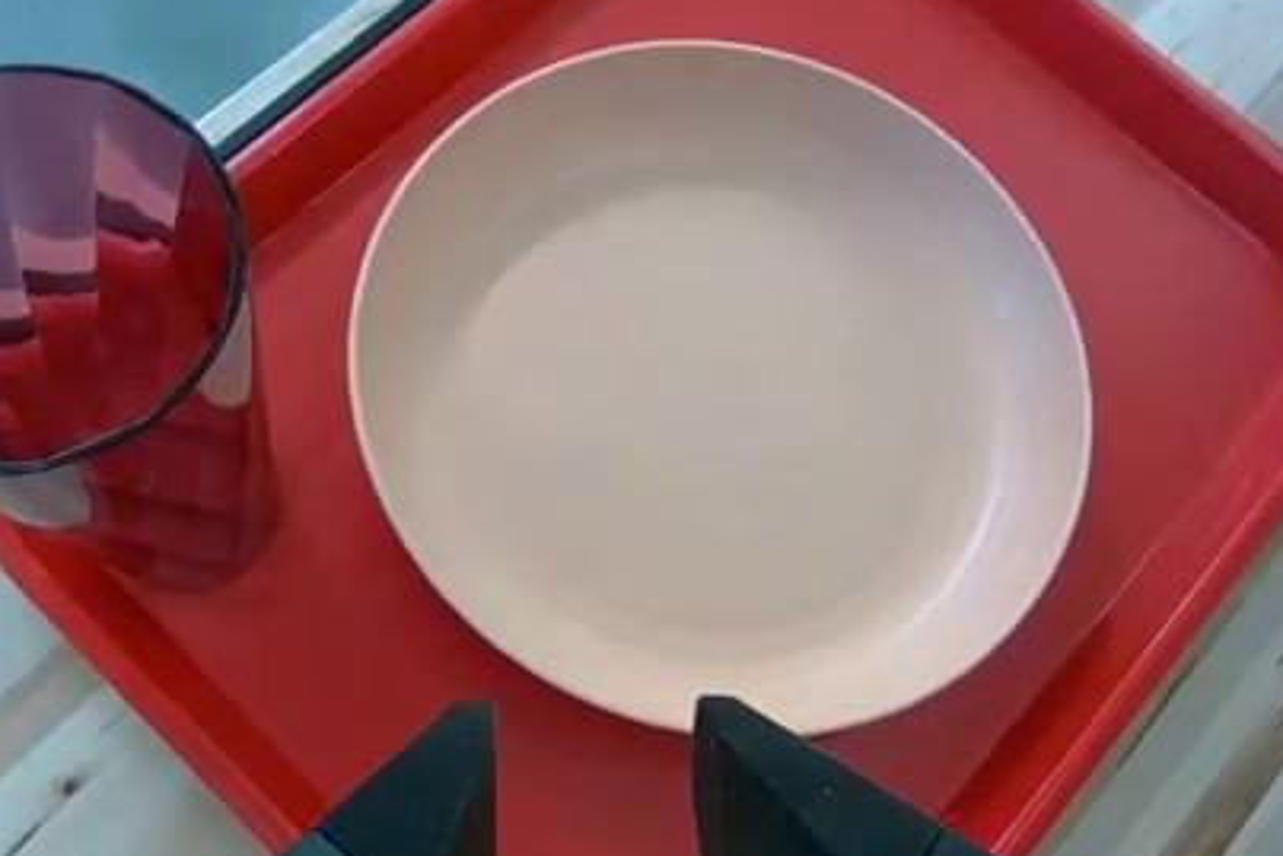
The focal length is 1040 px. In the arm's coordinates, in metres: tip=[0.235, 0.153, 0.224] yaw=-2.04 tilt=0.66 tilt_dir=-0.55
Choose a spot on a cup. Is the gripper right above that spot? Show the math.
Cup: at (33, 291)
Where the gripper would land: (504, 846)
Offset right in the image ≈ -0.124 m
Offset up in the image ≈ 0.129 m
Image right, in the arm's axes = (cos(yaw), sin(yaw)) = (cos(-2.04), sin(-2.04)) = (-0.452, -0.892)
Image up, in the arm's axes = (-sin(yaw), cos(yaw)) = (0.892, -0.452)
Move = offset right * image right + offset up * image up = -0.124 * (-0.452, -0.892) + 0.129 * (0.892, -0.452) = (0.171, 0.052) m
New position = tip + move = (0.235, 0.153) + (0.171, 0.052) = (0.406, 0.205) m
Length of the move = sqrt(0.171^2 + 0.052^2) = 0.179 m
Lined up (within 0.02 m)? 0.179 >= 0.02, so no
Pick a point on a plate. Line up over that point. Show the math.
Plate: at (727, 383)
Where the gripper would land: (504, 846)
Offset right in the image ≈ 0.080 m
Offset up in the image ≈ 0.161 m
Image right, in the arm's axes = (cos(yaw), sin(yaw)) = (cos(-2.04), sin(-2.04)) = (-0.452, -0.892)
Image up, in the arm's axes = (-sin(yaw), cos(yaw)) = (0.892, -0.452)
Move = offset right * image right + offset up * image up = 0.080 * (-0.452, -0.892) + 0.161 * (0.892, -0.452) = (0.107, -0.144) m
New position = tip + move = (0.235, 0.153) + (0.107, -0.144) = (0.342, 0.009) m
Length of the move = sqrt(0.107^2 + (-0.144)^2) = 0.179 m
Lined up before moving (within 0.02 m)? 0.179 >= 0.02, so no
